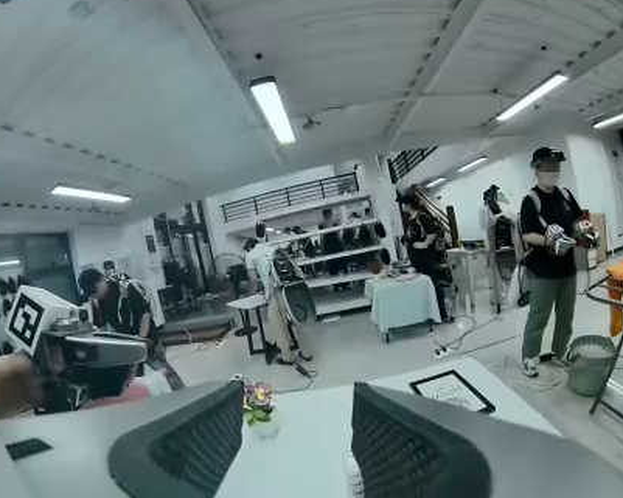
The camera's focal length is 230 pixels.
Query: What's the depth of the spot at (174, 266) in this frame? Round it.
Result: 4.3 m
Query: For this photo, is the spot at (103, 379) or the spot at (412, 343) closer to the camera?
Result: the spot at (103, 379)
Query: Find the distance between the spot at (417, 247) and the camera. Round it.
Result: 2.6 m
